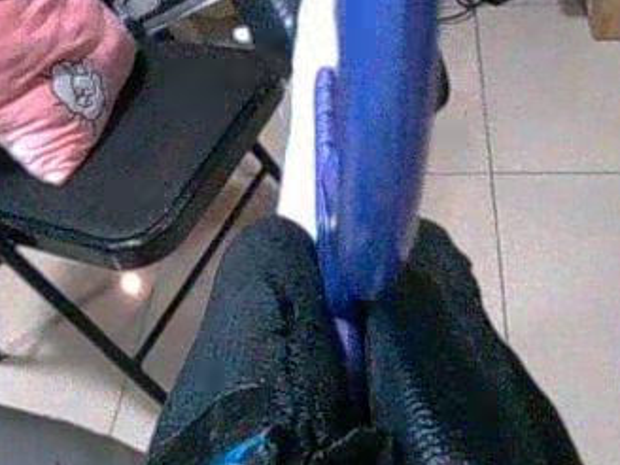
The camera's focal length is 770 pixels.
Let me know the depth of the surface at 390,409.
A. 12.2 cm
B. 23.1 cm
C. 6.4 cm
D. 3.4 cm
C
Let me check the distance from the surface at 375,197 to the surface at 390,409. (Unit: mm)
18 mm
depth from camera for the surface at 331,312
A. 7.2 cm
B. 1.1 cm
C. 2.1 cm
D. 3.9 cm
A
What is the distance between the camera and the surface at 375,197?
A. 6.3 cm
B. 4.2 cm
A
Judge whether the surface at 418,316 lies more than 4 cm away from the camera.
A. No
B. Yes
B
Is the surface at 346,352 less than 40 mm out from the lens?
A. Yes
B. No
B
